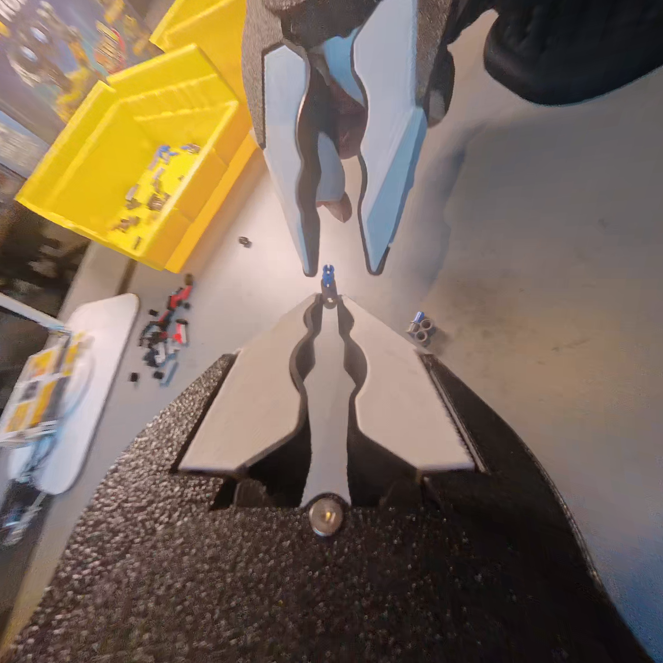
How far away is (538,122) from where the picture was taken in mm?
200

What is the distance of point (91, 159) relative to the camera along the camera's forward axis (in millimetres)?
449

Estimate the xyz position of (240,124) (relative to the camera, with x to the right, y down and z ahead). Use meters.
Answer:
(-0.099, -0.228, 0.323)

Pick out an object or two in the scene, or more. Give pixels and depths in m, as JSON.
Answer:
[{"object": "blue pin", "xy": [327, 276], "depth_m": 0.156}, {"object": "grey table", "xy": [536, 281], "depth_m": 0.166}]

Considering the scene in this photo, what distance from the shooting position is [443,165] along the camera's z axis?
0.739ft

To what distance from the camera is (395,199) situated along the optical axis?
12.3 centimetres

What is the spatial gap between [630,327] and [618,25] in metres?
0.19

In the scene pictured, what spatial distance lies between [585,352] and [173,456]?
17.9 cm

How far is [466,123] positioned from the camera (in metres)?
0.23

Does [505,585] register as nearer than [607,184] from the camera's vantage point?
Yes

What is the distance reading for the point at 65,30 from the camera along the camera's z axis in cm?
41.2

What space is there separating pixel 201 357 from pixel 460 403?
254mm

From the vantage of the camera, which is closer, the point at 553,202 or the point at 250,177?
the point at 553,202

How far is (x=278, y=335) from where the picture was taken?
0.11 m

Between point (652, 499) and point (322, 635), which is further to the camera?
point (652, 499)

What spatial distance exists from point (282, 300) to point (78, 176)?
0.44 m

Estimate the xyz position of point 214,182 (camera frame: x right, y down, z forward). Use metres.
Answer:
(-0.128, -0.164, 0.324)

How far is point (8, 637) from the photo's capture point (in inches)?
10.60
